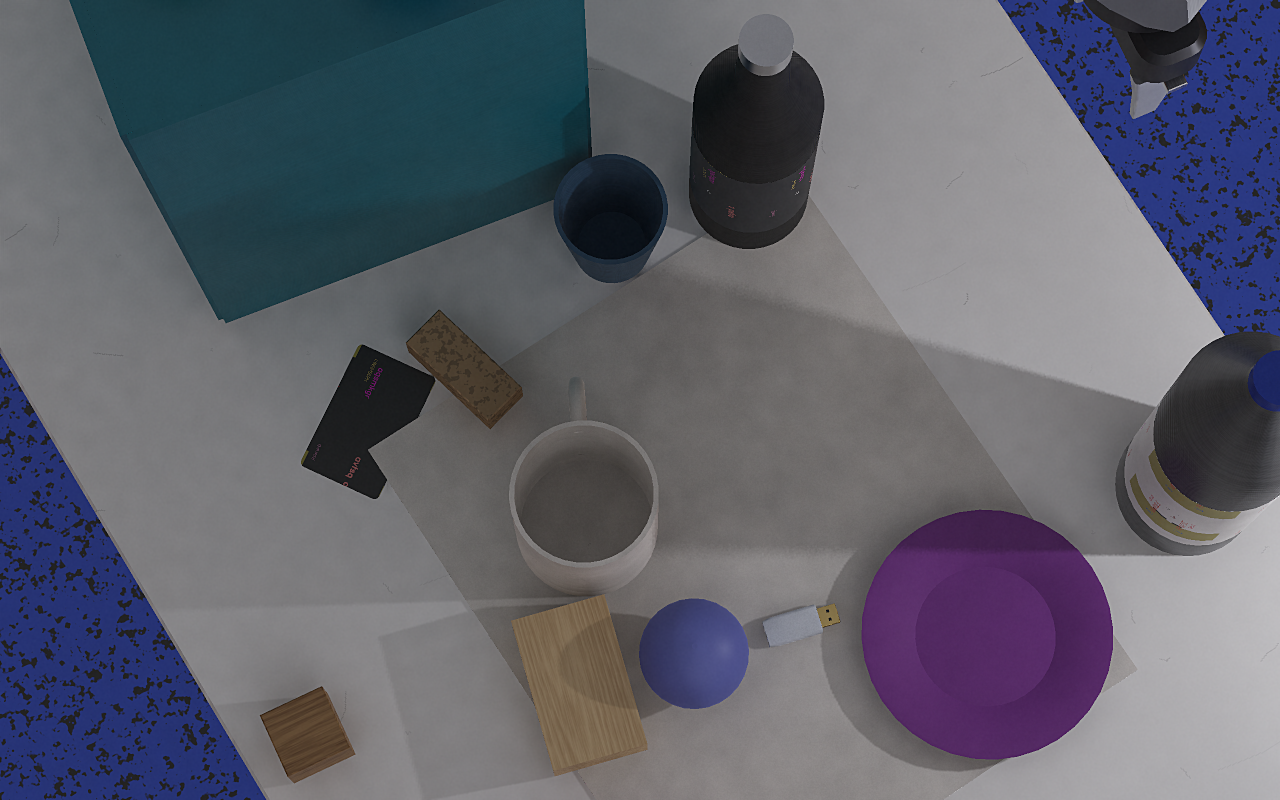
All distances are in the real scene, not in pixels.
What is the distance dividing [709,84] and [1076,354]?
13.07 inches

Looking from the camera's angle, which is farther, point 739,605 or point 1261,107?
point 1261,107

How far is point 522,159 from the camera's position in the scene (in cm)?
196.8

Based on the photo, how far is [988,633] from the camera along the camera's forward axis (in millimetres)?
2014

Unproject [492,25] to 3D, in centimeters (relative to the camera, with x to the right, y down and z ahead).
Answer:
(-7.7, -19.6, 171.6)

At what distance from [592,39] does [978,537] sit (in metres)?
0.41

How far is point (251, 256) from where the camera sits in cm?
194.5

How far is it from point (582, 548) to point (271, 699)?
212 millimetres

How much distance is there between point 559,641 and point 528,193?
0.28 metres

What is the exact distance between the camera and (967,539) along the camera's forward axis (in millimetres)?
2018

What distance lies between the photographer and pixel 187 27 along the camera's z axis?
1.68 m

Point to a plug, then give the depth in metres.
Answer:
(799, 624), 2.011 metres

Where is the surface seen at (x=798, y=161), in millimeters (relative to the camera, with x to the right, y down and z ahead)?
(92, -139, 1907)

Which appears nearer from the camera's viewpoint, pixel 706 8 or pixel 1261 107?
pixel 706 8

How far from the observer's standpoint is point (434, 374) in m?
2.04

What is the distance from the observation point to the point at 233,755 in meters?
2.76

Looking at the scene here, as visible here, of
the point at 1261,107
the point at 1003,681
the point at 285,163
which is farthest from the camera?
the point at 1261,107

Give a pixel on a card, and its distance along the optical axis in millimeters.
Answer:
(365, 419), 2047 millimeters

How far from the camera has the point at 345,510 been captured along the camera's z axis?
203.6cm
